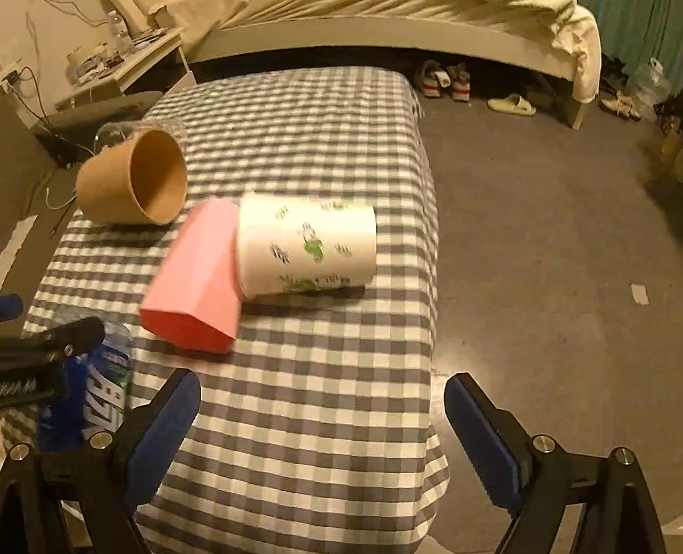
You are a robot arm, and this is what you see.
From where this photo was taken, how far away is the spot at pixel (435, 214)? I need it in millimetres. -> About 316 mm
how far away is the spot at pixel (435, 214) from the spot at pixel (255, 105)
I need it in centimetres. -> About 26.2 cm
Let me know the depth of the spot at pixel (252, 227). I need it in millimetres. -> About 180 mm
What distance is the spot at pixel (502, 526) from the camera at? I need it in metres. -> About 0.498 m
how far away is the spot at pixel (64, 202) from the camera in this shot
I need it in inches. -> About 24.9 in
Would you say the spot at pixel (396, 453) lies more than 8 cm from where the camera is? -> Yes
